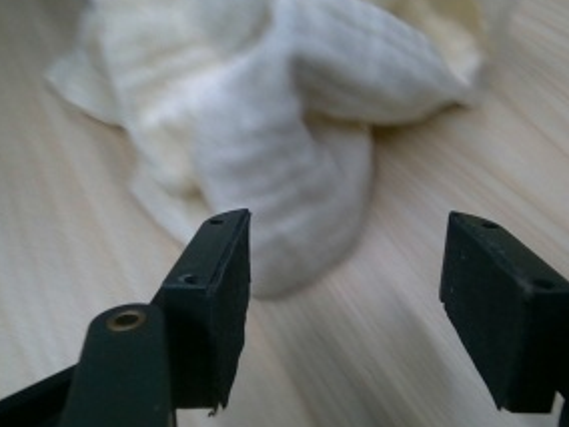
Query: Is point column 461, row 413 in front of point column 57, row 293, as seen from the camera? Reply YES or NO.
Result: YES
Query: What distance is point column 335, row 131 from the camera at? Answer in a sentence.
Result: I'd estimate 13.9 cm.
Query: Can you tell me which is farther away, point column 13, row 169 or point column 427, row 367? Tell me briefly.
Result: Probably point column 13, row 169.
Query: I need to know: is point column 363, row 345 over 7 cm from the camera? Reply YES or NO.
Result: YES
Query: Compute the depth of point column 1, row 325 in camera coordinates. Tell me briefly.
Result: Roughly 13.3 cm from the viewpoint.
